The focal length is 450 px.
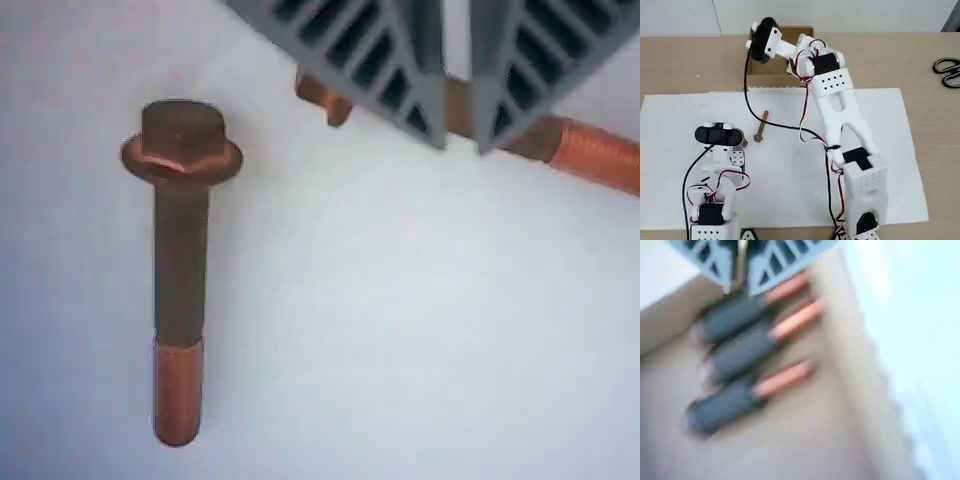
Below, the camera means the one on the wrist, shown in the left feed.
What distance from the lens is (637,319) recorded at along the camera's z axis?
171 mm

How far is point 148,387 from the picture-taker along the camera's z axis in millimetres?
176

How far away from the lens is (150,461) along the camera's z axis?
0.537 feet
